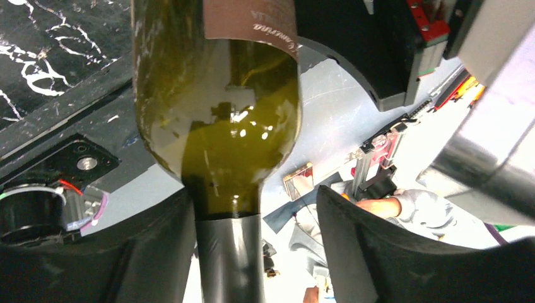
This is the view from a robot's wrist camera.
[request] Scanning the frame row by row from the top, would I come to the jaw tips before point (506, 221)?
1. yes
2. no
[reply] 1
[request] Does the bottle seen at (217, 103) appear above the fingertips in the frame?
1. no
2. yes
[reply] 2
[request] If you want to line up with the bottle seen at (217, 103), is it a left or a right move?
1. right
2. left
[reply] 2
